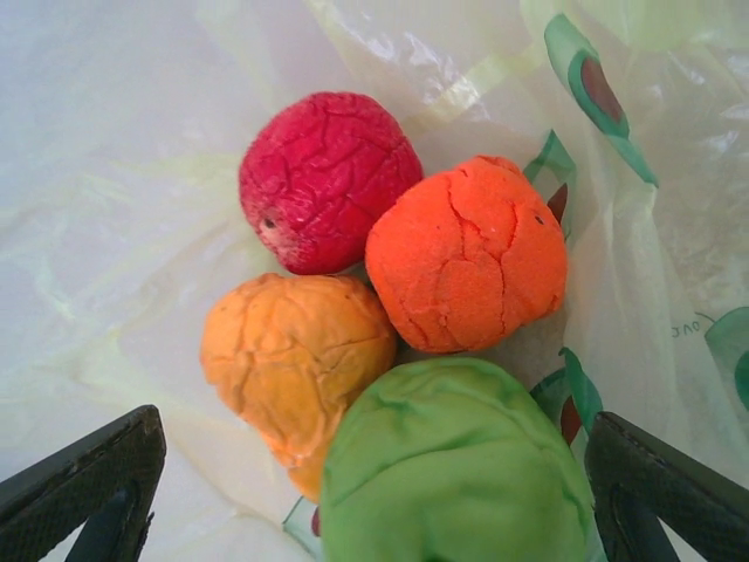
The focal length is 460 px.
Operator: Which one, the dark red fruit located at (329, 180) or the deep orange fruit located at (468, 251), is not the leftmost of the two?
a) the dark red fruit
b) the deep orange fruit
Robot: b
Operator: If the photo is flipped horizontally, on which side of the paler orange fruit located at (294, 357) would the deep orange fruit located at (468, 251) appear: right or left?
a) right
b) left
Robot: b
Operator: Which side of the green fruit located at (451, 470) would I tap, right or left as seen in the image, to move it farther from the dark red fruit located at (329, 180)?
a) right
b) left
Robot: b
